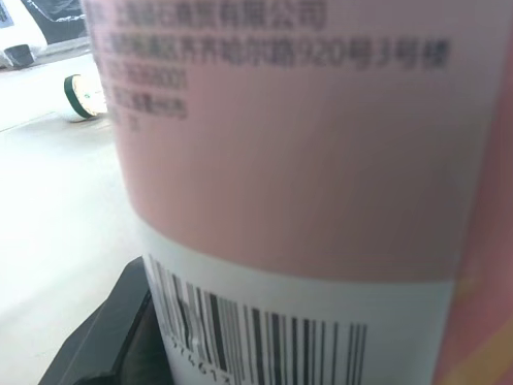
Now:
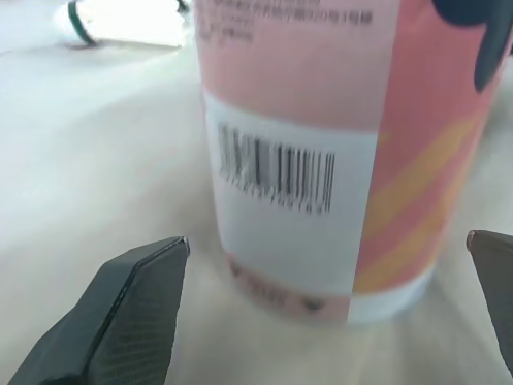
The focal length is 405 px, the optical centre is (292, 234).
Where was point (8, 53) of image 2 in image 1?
[2, 130]
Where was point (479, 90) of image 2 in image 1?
moved
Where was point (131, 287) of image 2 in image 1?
on the gripper
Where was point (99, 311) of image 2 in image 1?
on the gripper
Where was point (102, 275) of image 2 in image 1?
on the gripper
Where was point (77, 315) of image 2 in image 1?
on the gripper
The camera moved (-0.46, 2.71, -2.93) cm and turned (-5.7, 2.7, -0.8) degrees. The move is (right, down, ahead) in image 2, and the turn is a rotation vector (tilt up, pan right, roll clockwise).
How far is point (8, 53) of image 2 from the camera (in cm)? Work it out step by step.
In image 1: (2, 130)
Lens distortion: small
Without the rotation = (2, 130) rotated by (5.7, -2.7, 0.8) degrees = (-36, 76)
Parallax in x = -36 − 8 = -44 px
Pixels from centre = -36 − 292 = -328 px
Depth = (focal length × move right − pixels from centre × move ahead) ÷ parallax = (405 × (-0.46) − (-328) × (-2.93)) ÷ (-44) = (-186.3 − 961.04) ÷ (-44) = -1147.34 ÷ (-44) = 26.1 cm
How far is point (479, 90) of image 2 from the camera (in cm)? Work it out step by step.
In image 1: it moved, so can't triangulate
Depth ≈ 7.0 cm
